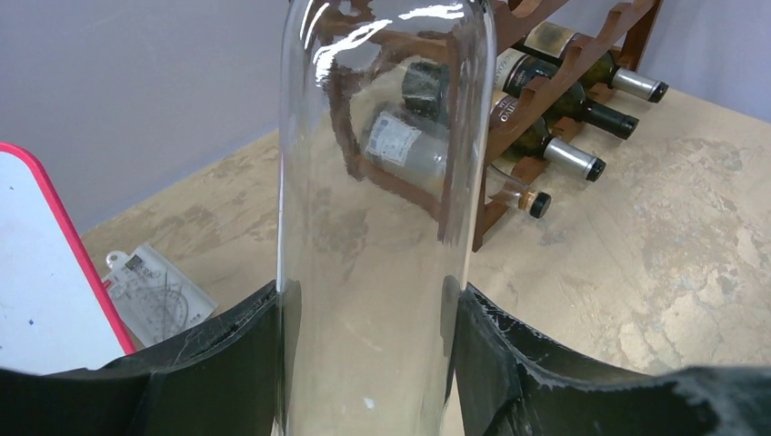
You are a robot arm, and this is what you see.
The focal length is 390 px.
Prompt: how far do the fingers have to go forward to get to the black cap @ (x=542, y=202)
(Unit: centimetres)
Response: 21.4 cm ahead.

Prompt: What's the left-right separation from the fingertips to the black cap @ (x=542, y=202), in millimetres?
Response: 169 mm to the right to line up with the black cap @ (x=542, y=202).

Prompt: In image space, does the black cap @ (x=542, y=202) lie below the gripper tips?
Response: No.

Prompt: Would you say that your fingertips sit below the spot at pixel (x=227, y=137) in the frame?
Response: Yes.

